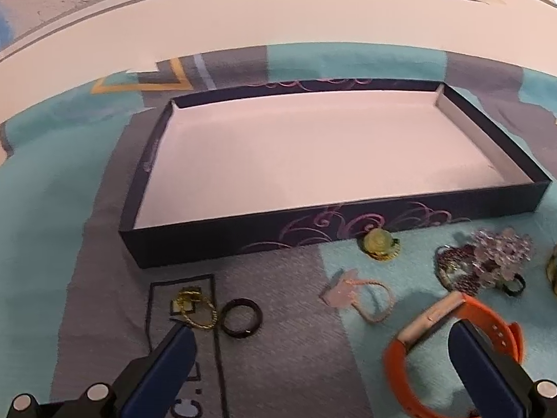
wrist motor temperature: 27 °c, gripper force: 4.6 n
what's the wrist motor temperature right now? the wrist motor temperature is 27 °c.
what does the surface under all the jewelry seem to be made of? it seems to be made of fabric.
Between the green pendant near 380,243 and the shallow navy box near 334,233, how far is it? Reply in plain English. Roughly 27 millimetres.
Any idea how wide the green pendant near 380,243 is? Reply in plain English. Approximately 23 millimetres.
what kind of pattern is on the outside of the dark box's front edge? swirls
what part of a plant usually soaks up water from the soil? the roots
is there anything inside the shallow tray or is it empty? the tray is empty.
